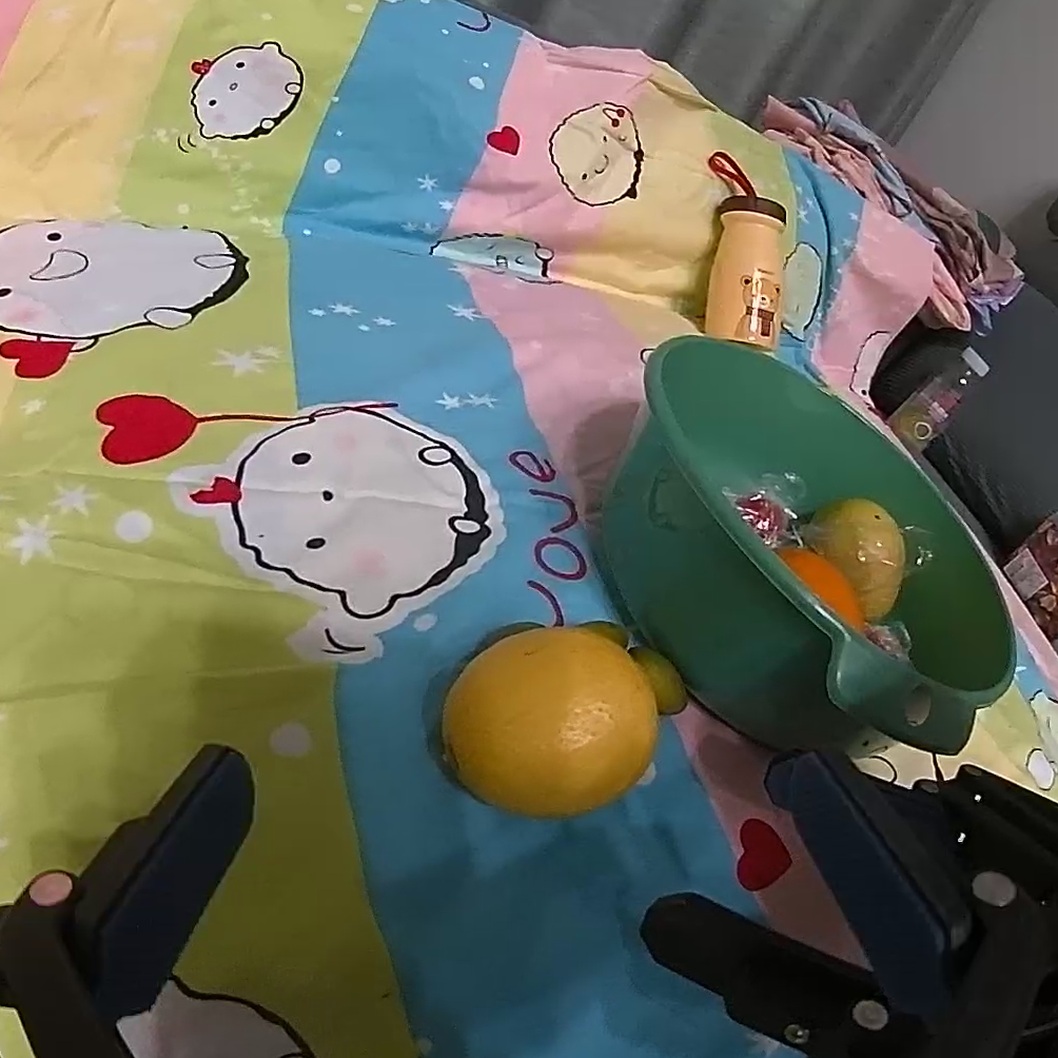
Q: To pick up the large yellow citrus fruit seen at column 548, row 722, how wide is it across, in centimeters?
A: 5.6 cm.
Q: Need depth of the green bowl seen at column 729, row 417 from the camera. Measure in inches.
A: 12.5 in.
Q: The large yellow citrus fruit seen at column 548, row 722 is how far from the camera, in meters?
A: 0.152 m.
